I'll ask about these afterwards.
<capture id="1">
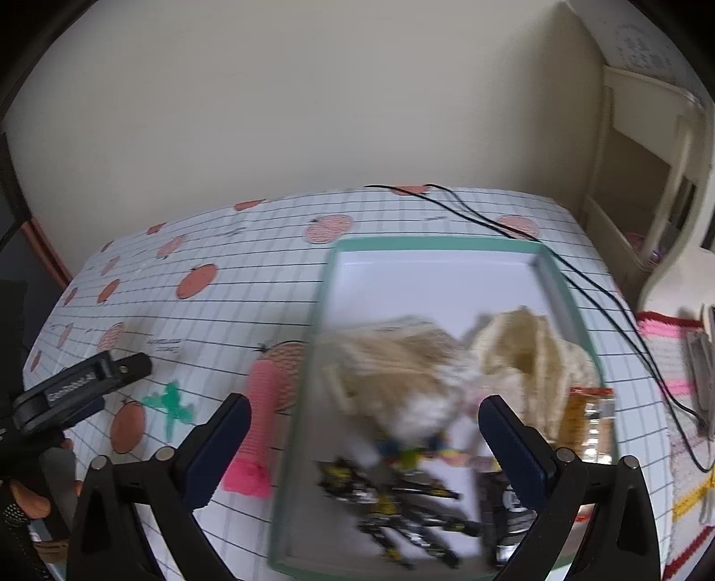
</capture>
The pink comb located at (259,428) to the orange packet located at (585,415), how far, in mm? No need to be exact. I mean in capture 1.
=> 219 mm
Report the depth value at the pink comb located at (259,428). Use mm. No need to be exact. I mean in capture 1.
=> 172 mm
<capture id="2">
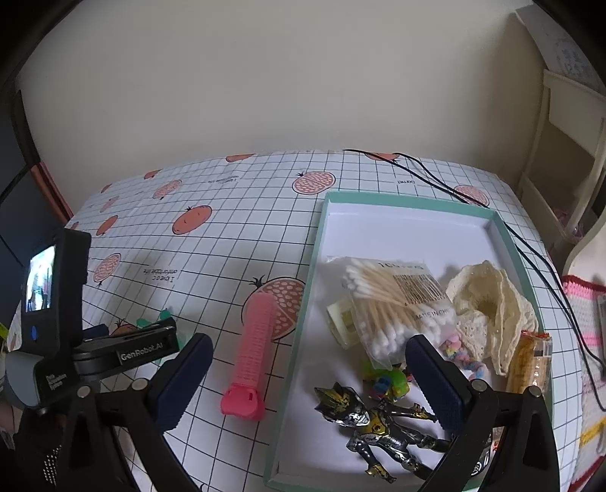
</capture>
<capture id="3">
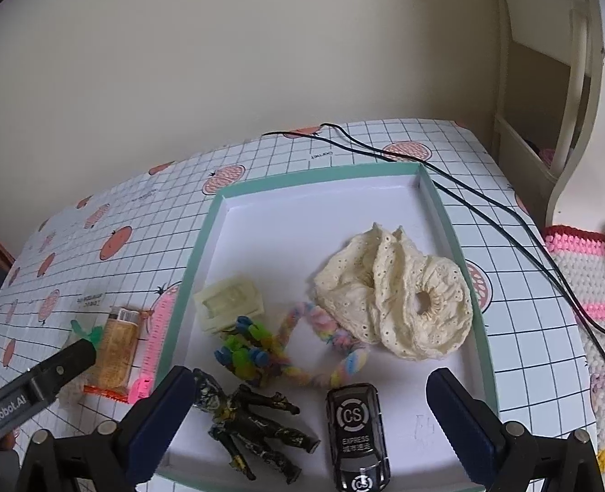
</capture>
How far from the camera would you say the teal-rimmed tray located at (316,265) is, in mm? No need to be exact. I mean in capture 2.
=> 216 mm
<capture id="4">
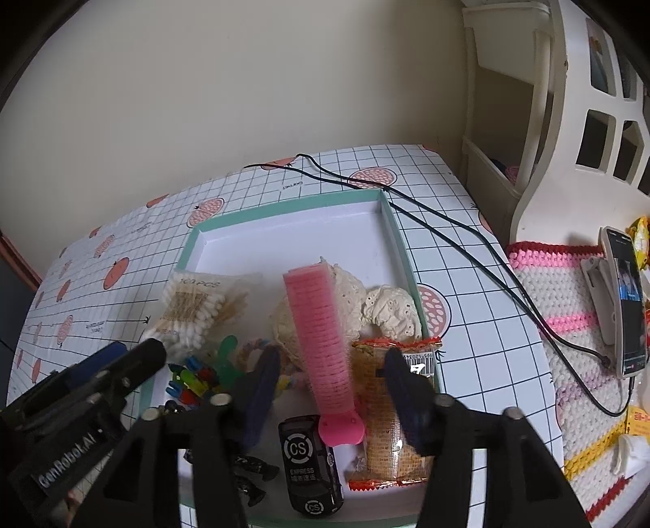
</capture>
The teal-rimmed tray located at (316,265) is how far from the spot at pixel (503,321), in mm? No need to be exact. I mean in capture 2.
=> 173 mm
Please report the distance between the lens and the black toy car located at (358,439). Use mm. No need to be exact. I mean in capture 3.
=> 120 mm
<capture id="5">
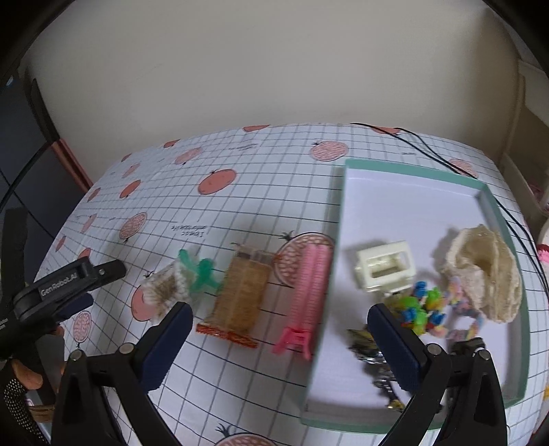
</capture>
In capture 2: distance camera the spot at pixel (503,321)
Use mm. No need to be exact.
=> 129 mm
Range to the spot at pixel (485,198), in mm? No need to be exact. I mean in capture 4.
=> 363 mm
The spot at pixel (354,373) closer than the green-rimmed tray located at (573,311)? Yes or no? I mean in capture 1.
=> yes
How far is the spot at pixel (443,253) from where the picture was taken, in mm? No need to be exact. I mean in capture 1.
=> 276 mm
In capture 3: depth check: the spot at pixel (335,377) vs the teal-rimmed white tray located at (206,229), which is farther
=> the teal-rimmed white tray located at (206,229)
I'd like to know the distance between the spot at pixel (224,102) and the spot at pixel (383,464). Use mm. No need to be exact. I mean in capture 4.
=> 538 mm
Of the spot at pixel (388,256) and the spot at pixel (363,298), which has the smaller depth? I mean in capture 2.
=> the spot at pixel (363,298)
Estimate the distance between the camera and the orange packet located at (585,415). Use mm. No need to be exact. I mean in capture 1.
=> 123 mm
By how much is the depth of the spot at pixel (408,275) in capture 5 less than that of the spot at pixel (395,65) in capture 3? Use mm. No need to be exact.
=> 224 mm
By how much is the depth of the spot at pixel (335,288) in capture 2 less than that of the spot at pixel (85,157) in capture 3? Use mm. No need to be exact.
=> 312 mm
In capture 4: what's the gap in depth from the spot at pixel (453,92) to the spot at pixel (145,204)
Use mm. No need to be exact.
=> 125 mm
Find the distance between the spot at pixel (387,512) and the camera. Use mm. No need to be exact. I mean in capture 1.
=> 122 mm
